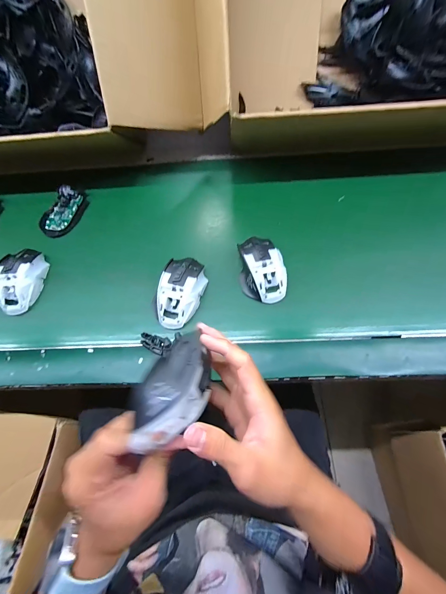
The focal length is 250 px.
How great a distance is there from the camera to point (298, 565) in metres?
0.29

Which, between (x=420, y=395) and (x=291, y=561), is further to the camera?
(x=420, y=395)

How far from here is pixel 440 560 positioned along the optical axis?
558 millimetres

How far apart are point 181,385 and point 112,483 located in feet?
0.32

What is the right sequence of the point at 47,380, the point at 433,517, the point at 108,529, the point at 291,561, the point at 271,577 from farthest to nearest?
1. the point at 433,517
2. the point at 47,380
3. the point at 291,561
4. the point at 271,577
5. the point at 108,529

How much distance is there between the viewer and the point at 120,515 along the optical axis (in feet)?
0.68

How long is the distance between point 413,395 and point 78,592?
3.350 ft

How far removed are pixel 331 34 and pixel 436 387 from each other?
3.307ft

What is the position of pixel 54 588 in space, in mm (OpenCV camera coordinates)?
(-140, 242, 211)

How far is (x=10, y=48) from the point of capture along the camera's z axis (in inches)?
17.86

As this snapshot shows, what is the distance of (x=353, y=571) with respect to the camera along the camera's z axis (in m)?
0.22

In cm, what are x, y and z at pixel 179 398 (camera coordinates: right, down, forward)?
(-3.5, 8.3, 20.6)

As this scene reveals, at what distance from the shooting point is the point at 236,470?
193mm

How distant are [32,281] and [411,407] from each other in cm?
113.1

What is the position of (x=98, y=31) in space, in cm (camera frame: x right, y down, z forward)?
(-17.6, -37.5, 35.9)

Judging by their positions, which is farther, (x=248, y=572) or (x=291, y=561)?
(x=291, y=561)

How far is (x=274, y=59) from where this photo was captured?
524 millimetres

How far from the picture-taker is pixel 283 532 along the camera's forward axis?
33.1 cm

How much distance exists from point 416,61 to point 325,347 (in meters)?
0.49

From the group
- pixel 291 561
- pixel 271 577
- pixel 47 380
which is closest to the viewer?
pixel 271 577

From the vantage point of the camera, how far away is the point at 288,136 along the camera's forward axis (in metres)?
0.50

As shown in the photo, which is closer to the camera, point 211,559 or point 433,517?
point 211,559

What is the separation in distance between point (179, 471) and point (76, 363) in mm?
246
